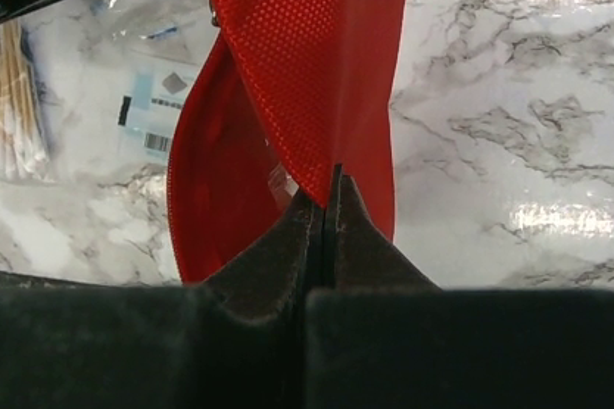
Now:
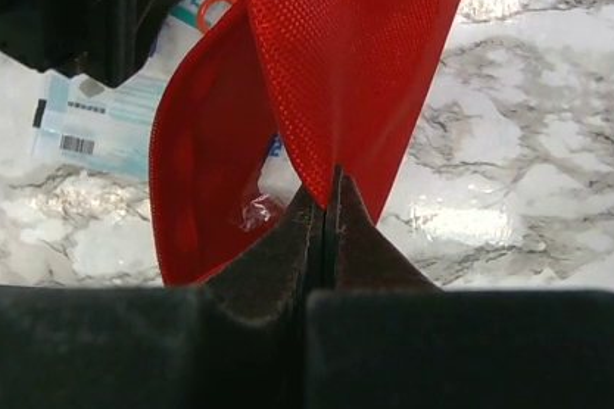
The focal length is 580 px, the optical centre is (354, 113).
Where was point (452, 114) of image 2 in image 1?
[568, 109]
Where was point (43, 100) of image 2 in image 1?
[128, 97]
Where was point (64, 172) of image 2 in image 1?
[149, 172]
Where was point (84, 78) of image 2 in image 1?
[167, 74]
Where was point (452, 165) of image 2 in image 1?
[568, 169]
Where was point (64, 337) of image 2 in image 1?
on the gripper
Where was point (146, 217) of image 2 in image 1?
hidden
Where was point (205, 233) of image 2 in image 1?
hidden
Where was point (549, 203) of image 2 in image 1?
out of view
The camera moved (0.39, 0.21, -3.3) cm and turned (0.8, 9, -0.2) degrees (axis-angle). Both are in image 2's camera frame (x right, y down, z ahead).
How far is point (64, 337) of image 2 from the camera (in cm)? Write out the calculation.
Match in image 1: it moves with the camera, so can't triangulate
Depth by eye ≈ 3.2 cm
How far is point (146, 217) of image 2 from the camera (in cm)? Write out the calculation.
Match in image 1: hidden, so can't triangulate
Depth by eye ≈ 34.2 cm
